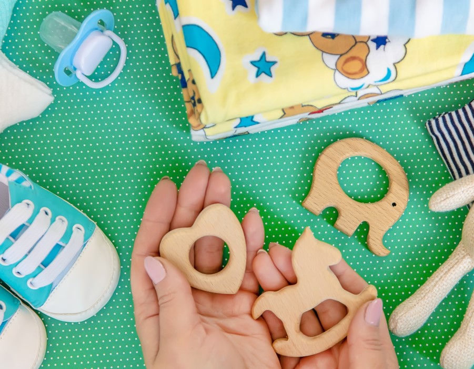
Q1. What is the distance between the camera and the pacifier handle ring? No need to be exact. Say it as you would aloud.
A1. seventeen inches

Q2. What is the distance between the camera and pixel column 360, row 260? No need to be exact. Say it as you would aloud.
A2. seventeen inches

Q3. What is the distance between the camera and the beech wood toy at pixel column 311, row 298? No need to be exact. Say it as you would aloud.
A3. sixteen inches

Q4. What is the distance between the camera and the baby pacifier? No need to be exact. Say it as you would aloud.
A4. sixteen inches

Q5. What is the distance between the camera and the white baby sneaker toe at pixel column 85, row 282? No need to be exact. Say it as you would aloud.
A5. seventeen inches

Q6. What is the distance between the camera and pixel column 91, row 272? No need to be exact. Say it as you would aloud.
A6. seventeen inches

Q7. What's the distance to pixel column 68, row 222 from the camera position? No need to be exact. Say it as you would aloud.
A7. seventeen inches

